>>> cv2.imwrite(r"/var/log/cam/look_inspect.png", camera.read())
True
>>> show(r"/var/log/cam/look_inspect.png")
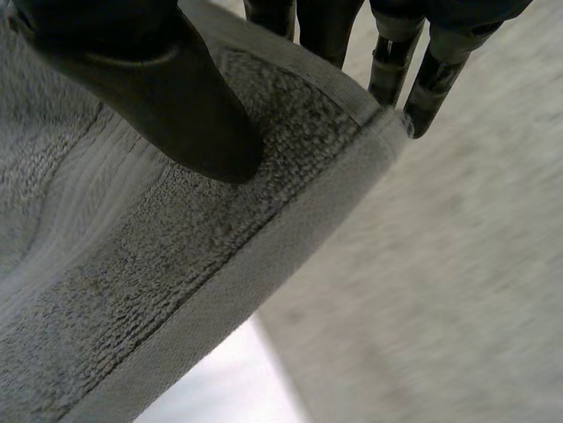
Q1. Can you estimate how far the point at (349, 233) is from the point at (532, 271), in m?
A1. 0.260 m.

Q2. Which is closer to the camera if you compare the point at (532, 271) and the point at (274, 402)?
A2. The point at (532, 271).

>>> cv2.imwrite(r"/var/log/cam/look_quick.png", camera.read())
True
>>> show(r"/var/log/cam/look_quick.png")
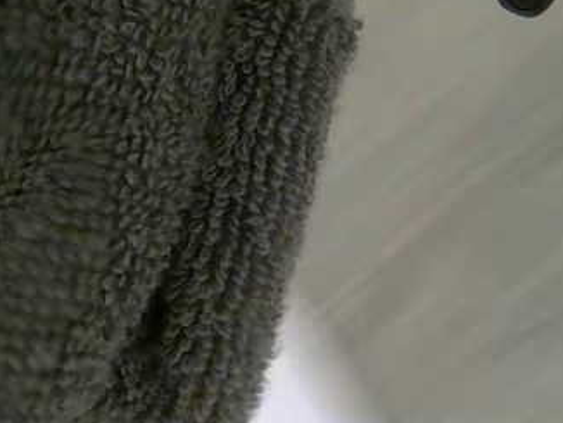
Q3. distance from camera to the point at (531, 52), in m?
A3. 0.588 m.

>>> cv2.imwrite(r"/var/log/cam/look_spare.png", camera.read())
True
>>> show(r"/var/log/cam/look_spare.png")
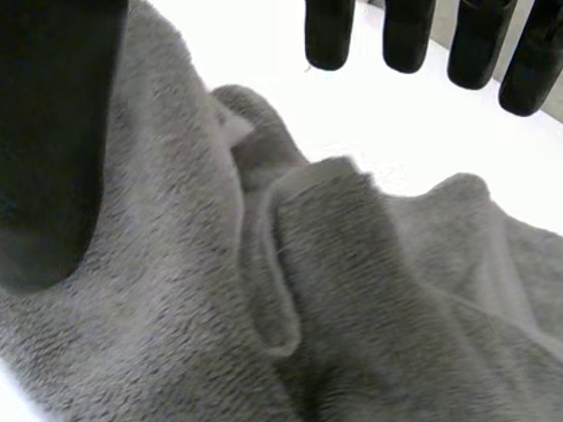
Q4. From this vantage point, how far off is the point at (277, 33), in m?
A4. 0.695 m.

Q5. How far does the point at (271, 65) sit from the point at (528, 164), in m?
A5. 0.314 m.

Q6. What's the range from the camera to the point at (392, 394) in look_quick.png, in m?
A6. 0.614 m.

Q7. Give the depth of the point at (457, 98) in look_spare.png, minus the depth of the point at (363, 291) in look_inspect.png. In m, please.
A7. 0.108 m.

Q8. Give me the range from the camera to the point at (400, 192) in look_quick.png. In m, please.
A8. 0.640 m.

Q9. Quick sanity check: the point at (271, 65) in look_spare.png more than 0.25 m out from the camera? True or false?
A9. True.

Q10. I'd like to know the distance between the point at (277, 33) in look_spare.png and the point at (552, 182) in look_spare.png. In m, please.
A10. 0.386 m.

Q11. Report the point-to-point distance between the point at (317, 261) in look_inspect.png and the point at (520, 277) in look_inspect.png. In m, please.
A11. 0.299 m.

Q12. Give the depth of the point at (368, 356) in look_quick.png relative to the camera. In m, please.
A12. 0.632 m.

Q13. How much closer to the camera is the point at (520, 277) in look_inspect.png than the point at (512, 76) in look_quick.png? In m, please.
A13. 0.126 m.

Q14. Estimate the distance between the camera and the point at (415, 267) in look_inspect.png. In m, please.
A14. 0.535 m.

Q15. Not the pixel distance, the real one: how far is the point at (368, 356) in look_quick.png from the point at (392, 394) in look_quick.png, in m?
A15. 0.039 m.

